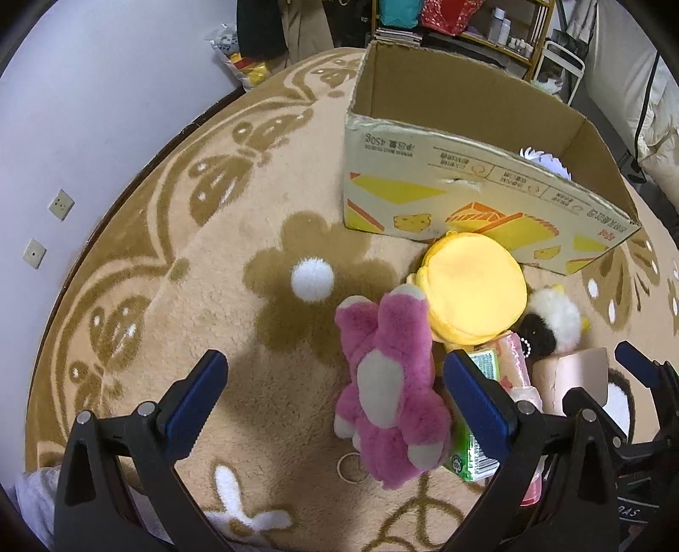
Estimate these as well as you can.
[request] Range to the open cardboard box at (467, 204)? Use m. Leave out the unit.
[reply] 0.15
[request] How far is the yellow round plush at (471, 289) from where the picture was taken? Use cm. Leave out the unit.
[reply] 15
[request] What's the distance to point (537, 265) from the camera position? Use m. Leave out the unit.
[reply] 0.19
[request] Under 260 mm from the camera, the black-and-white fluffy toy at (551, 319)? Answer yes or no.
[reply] yes
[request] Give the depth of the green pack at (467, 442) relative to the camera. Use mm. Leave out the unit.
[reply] 104
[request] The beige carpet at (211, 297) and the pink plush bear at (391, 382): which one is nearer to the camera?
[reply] pink plush bear
